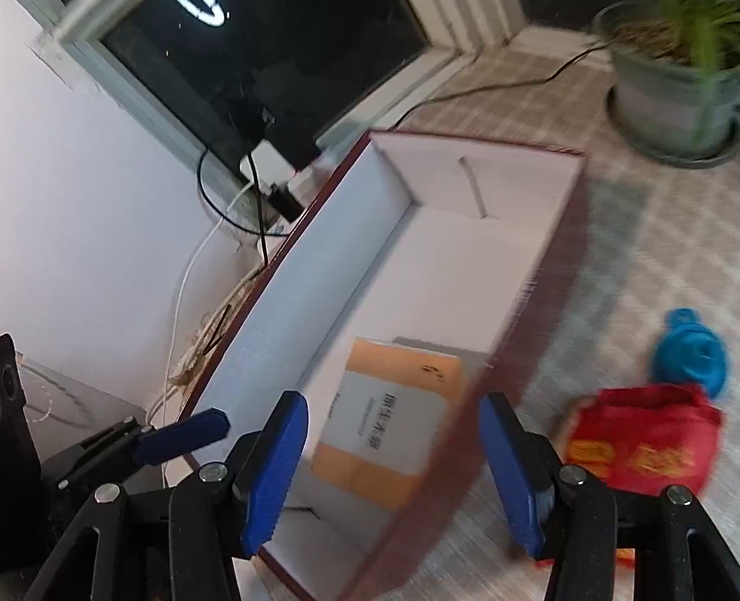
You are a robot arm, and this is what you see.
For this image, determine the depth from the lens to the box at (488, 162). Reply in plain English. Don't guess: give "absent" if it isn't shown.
Looks like 0.260 m.
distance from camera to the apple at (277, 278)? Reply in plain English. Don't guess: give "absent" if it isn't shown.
absent
